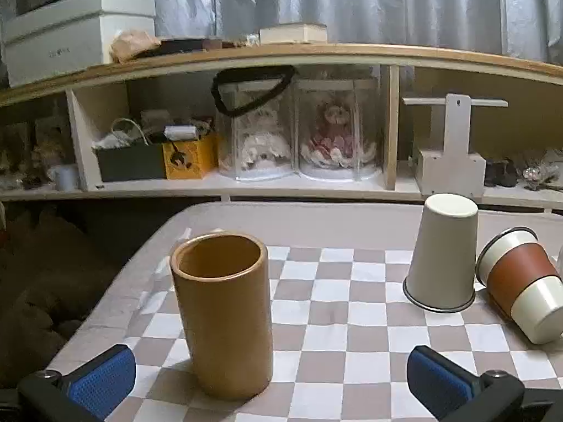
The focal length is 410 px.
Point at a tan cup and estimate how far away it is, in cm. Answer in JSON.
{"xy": [230, 341], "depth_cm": 29.8}
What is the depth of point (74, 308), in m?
0.607
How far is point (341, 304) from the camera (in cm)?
43.4
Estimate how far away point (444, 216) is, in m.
0.376
